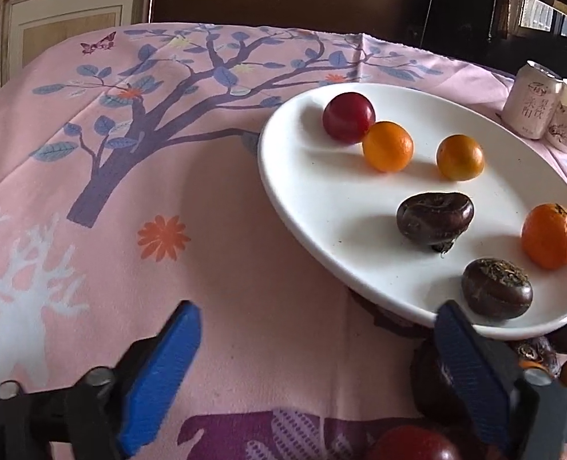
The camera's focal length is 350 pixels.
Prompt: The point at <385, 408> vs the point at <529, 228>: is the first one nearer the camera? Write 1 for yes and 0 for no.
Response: 1

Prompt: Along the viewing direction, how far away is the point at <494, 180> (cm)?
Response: roughly 26.3 cm

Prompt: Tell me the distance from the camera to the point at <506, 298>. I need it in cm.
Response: roughly 14.8 cm

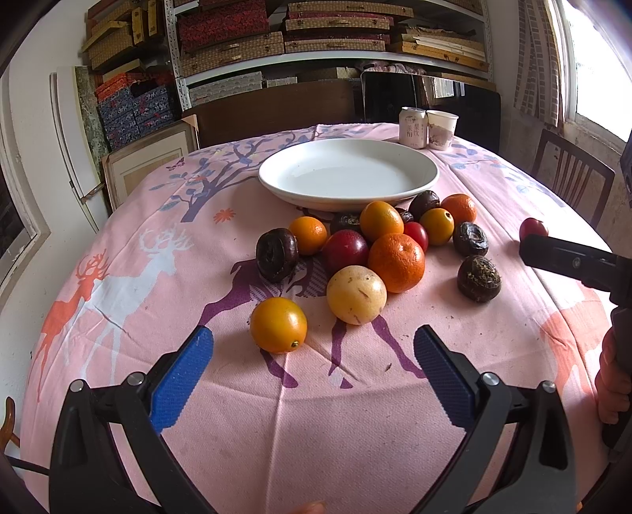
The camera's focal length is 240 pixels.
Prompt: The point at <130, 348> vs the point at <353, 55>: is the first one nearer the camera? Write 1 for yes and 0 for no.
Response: 1

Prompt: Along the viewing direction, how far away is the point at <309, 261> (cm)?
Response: roughly 22.6 cm

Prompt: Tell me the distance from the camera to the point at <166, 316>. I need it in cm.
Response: roughly 18.9 cm

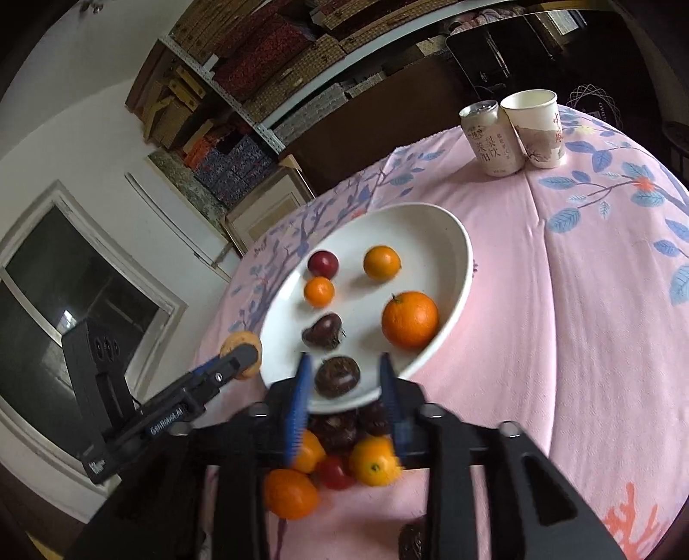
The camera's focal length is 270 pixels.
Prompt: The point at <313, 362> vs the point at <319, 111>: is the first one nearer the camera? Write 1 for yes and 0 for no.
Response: 1

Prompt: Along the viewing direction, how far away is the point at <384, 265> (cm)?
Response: roughly 25.8 cm

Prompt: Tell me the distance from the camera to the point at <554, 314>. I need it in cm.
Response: roughly 14.5 cm

